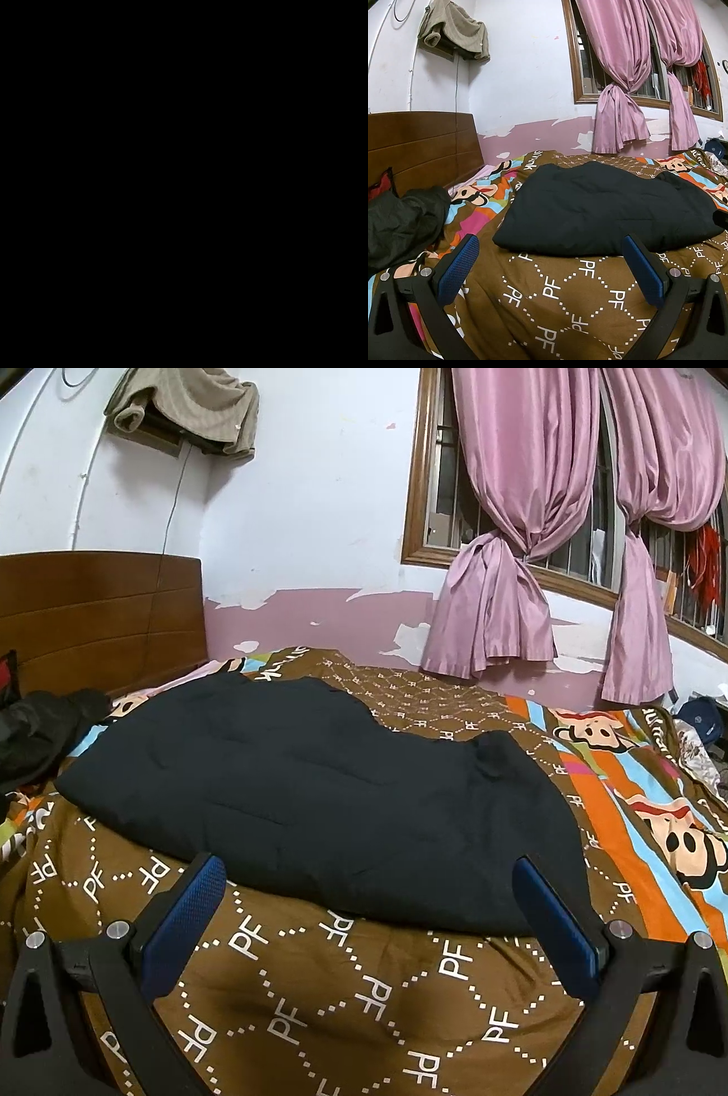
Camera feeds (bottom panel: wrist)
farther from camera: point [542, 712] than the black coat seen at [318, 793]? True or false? True
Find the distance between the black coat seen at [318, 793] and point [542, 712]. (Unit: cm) Around 98.7 cm.
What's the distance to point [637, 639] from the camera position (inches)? It's about 39.6 in away.
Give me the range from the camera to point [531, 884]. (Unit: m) The camera is 0.086 m from point [531, 884].
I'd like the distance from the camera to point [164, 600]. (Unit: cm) Somewhere near 107.4 cm.
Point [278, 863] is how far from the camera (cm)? Approximately 23.6 cm.
